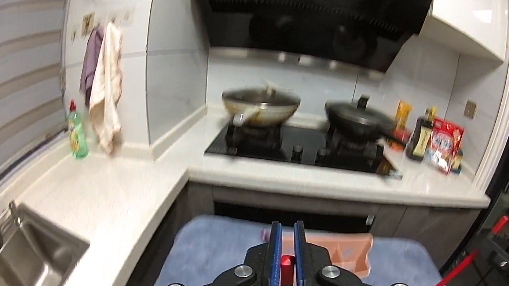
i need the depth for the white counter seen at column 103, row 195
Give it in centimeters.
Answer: That's 47.2 cm.
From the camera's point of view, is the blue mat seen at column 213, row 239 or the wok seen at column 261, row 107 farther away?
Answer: It would be the wok.
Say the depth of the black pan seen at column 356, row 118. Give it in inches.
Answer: Its depth is about 31.4 in.
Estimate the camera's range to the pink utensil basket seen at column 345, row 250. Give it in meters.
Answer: Roughly 0.401 m.
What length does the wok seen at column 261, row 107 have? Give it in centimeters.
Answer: around 29.0 cm
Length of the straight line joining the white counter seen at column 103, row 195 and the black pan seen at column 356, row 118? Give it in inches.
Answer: About 34.5 in.
